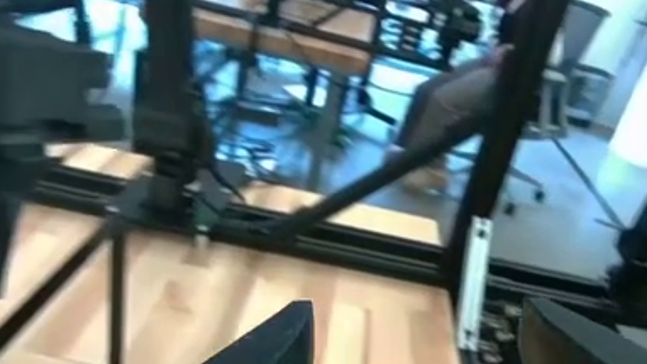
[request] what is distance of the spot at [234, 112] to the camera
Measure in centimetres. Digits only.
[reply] 303.3
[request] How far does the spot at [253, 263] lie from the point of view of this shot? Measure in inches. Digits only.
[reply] 25.9
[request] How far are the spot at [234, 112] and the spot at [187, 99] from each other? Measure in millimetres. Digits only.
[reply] 2469
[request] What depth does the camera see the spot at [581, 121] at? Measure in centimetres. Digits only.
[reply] 499.5
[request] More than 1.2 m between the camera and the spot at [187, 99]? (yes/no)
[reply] No.
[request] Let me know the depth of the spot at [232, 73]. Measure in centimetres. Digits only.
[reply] 305.5
